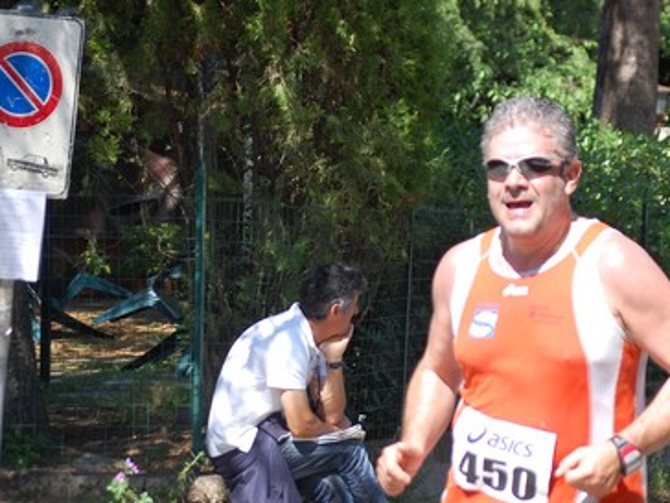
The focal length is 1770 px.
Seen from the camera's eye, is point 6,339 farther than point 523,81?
No

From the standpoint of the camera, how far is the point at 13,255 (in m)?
7.06

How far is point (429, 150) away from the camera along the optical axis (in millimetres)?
9090

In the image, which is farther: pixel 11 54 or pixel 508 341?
pixel 11 54

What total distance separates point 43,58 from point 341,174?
77.1 inches

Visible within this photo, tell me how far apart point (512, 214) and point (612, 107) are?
11002 mm

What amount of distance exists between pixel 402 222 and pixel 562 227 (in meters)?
4.78

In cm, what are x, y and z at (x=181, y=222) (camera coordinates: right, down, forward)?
(-74, -14, 862)

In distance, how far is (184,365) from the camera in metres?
8.74

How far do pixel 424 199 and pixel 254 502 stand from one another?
221cm

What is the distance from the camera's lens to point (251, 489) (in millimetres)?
7725

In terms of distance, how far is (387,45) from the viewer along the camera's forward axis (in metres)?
8.79

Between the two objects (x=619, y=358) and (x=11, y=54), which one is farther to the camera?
(x=11, y=54)

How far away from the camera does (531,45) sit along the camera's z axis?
895 inches

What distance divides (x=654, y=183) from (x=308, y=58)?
15.9 ft

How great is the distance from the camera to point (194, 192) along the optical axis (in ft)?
28.1

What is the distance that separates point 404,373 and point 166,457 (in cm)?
161

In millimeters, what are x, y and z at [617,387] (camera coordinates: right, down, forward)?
(696, 336, 4350)

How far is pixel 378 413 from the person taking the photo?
9.70 metres

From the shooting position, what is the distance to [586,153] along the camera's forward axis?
12.3m

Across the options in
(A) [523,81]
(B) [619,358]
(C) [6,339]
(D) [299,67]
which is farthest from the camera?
(A) [523,81]

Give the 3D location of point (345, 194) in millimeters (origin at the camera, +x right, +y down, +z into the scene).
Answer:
(50, -281, 8735)

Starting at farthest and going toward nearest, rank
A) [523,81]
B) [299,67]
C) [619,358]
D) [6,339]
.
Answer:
[523,81]
[299,67]
[6,339]
[619,358]
